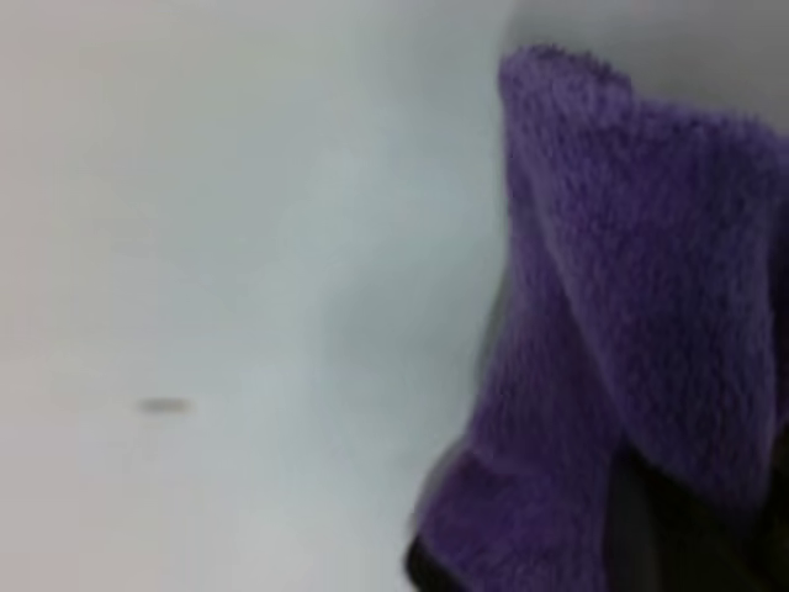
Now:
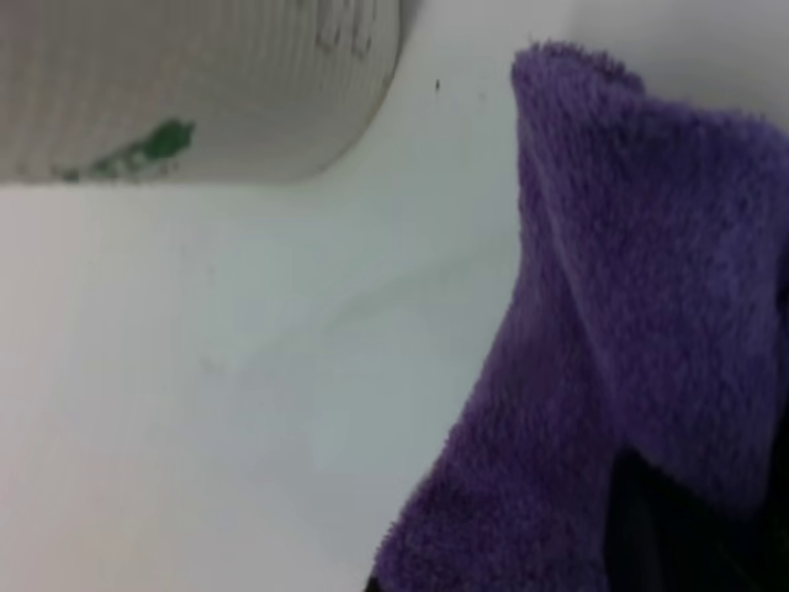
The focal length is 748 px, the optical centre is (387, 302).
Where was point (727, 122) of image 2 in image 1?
moved
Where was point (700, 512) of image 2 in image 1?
on the gripper
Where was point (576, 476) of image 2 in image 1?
moved
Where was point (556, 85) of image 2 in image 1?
moved
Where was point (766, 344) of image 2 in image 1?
moved
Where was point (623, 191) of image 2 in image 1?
moved
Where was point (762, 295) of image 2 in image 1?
moved
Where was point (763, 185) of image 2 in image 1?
moved
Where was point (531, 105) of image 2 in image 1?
moved
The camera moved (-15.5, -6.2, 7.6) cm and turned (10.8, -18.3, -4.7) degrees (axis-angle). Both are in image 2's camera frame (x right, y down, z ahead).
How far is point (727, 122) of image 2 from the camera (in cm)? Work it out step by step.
Match in image 1: it moved, so can't triangulate
Depth by eye ~ 10.0 cm
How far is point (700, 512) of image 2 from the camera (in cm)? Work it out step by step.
Match in image 1: it moves with the camera, so can't triangulate
Depth by eye ~ 10.3 cm
